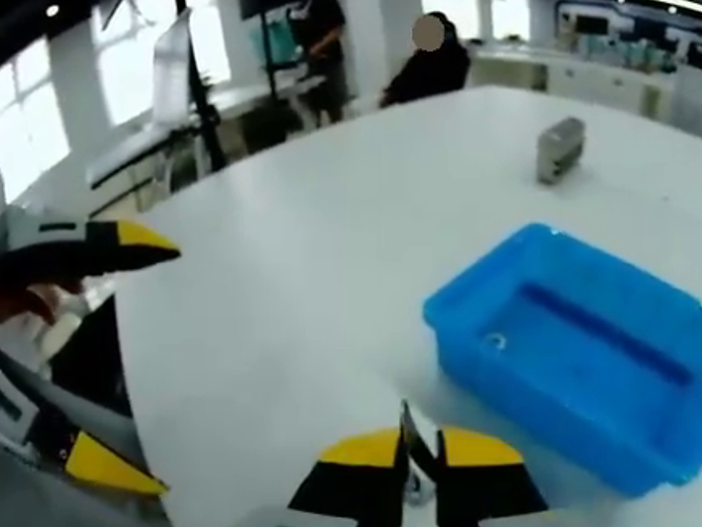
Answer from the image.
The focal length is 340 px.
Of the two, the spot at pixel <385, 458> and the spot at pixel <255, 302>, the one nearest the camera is the spot at pixel <385, 458>.
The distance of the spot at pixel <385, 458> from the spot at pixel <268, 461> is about 0.135 meters.
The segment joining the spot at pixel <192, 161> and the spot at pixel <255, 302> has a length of 1.983 meters.
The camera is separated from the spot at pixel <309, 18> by 1.723 meters.
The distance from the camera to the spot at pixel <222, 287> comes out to 0.326 meters.
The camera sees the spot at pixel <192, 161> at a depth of 1.925 meters.
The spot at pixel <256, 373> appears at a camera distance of 0.236 meters.
